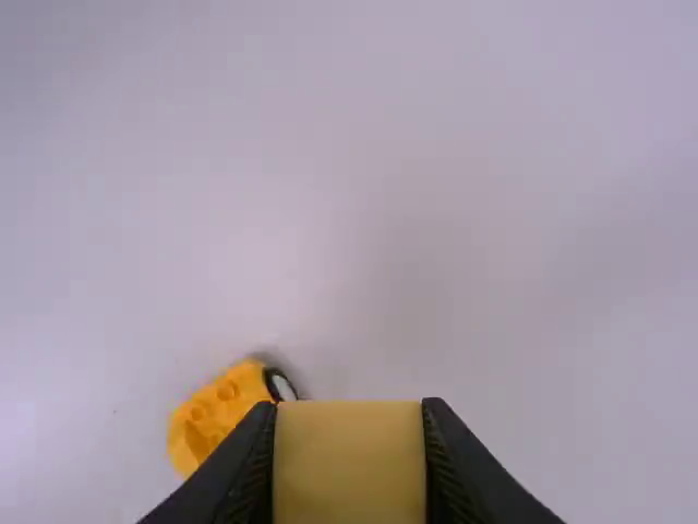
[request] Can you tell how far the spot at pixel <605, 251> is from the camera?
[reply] I'd say 20.9 cm.
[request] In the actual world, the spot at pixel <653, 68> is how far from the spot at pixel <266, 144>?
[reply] Roughly 19.2 cm in a straight line.
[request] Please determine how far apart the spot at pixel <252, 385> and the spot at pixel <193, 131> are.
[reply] About 12.9 cm, straight-line.
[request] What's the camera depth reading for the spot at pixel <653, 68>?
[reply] Its depth is about 20.5 cm.
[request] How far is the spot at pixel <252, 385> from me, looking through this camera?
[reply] Approximately 19.6 cm.
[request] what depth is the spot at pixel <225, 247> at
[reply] Its depth is about 21.7 cm.
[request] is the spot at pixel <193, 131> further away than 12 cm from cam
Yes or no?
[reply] yes
